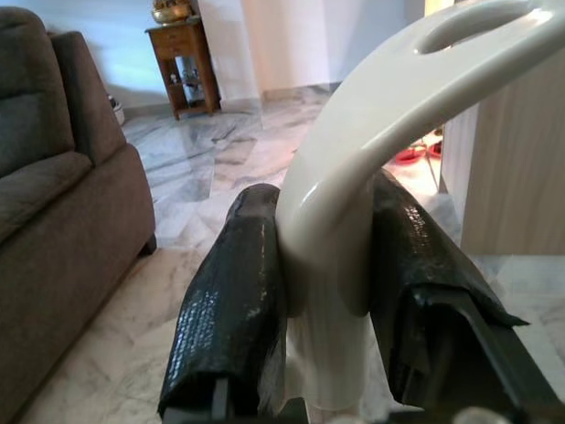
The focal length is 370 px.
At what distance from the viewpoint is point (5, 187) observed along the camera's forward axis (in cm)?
89.7

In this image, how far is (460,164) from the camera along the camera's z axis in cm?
115.0

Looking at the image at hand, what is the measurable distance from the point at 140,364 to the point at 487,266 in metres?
1.05

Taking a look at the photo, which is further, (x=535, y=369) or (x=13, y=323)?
(x=13, y=323)

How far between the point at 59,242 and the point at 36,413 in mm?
460

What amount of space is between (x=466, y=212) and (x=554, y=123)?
31.4 cm

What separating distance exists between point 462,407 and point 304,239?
5.2 centimetres

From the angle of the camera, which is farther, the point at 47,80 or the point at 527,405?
the point at 47,80

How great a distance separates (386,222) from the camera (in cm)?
7.1

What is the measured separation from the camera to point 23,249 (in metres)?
0.88

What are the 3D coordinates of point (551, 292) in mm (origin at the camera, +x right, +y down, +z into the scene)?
(723, 217, 1005)

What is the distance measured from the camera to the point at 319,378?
9.5 cm

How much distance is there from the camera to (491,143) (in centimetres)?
98.3

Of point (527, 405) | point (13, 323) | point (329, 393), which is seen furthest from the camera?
point (13, 323)

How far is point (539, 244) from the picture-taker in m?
1.10

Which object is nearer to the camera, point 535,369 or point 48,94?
point 535,369

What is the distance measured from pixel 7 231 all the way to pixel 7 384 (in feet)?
1.16

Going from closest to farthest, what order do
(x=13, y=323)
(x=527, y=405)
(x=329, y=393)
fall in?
(x=527, y=405)
(x=329, y=393)
(x=13, y=323)

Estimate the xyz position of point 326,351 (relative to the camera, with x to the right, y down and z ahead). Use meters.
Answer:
(0.011, 0.033, 0.088)

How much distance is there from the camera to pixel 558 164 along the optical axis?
0.96 m

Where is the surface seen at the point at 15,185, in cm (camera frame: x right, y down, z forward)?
(-65.3, -6.4, 90.4)

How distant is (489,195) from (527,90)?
0.29m

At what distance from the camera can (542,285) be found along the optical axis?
102.9 centimetres
